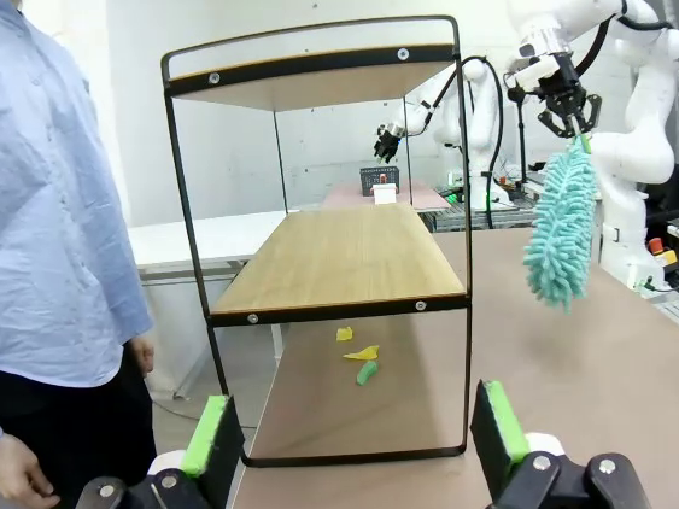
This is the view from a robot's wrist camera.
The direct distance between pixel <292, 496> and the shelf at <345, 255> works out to 23.6 centimeters.
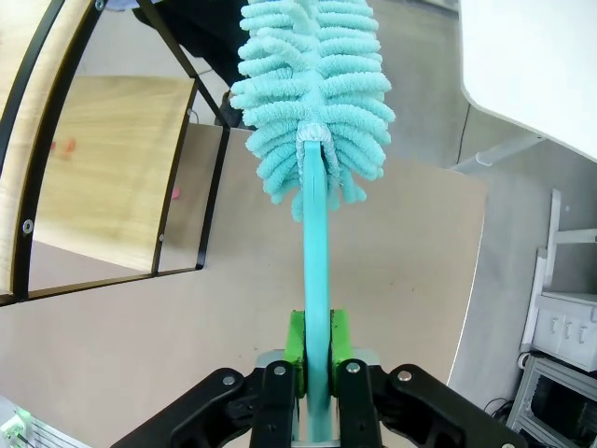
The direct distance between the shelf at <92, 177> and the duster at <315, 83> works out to 30.2 centimeters.
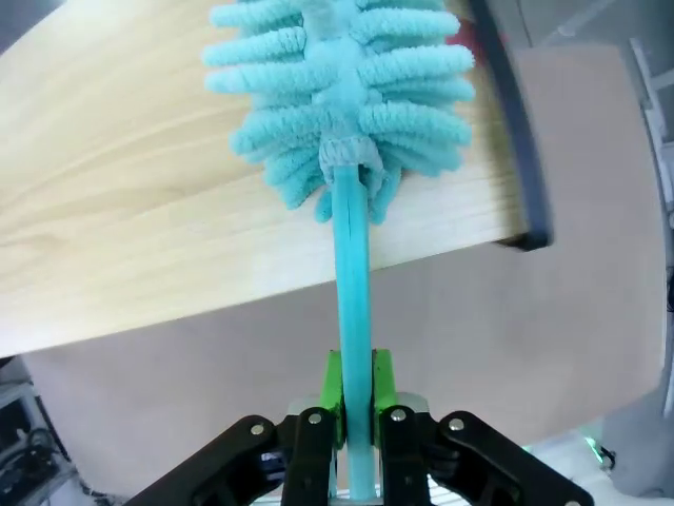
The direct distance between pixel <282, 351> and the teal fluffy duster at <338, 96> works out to 46.0 centimeters.
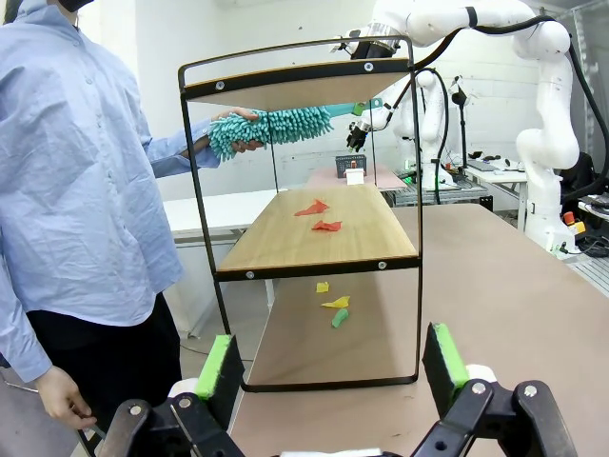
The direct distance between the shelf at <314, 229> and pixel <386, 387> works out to 20.8 centimeters.
